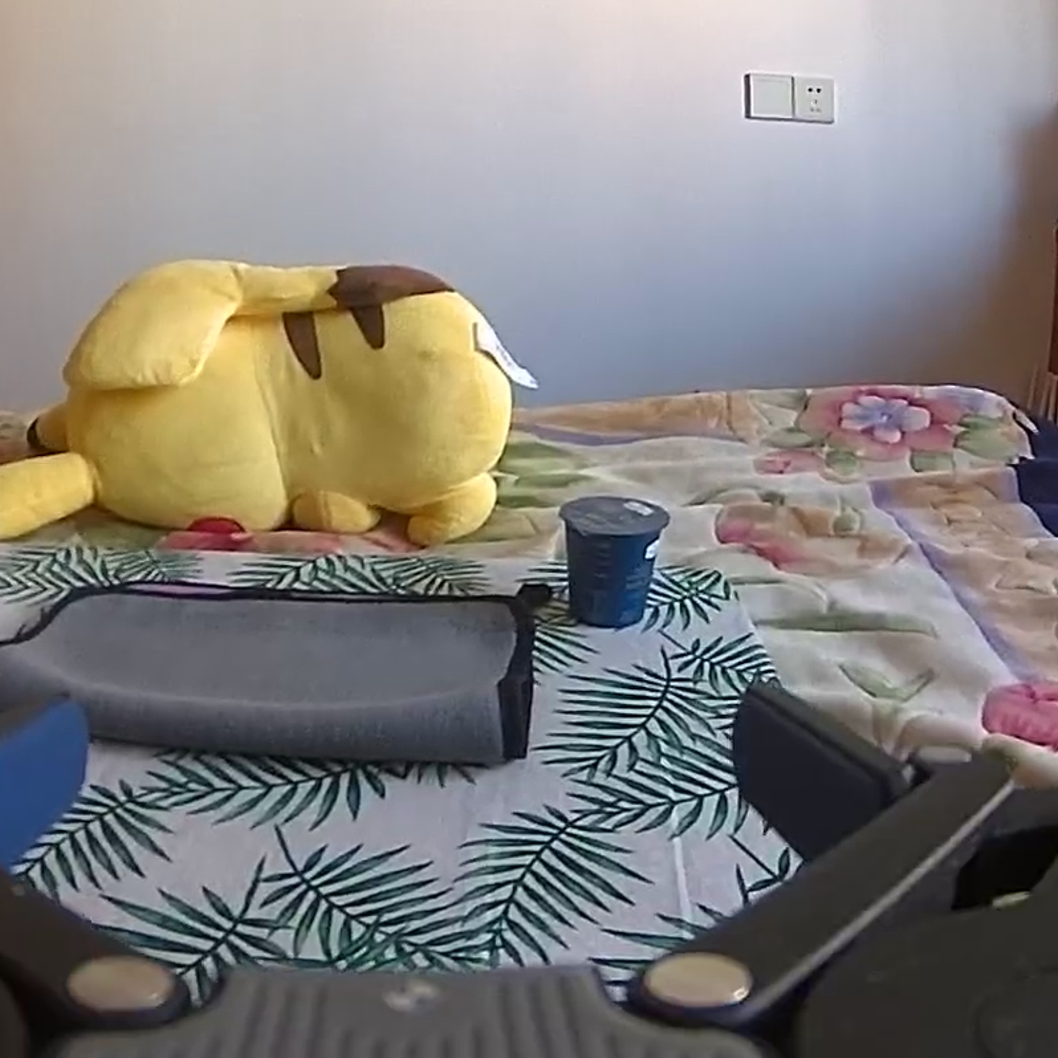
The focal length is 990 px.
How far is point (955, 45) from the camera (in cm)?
152.5
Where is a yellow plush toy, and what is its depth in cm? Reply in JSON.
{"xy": [251, 394], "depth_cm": 79.4}
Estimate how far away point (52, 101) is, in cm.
175.3
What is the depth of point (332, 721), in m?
0.459
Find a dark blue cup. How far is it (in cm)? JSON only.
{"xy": [611, 537], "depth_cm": 57.5}
